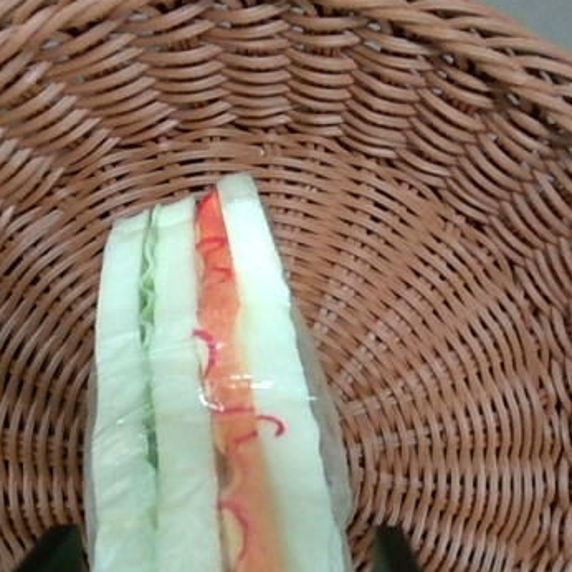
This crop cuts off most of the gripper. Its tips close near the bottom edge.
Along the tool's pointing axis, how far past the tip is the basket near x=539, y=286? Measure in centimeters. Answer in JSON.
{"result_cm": 6.1}
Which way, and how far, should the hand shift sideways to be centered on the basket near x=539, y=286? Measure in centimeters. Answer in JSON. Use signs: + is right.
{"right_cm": 10.0}
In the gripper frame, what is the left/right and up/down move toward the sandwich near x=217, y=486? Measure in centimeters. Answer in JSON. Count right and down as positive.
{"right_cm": 0.0, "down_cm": -2.9}
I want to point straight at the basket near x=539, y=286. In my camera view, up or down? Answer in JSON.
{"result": "up"}
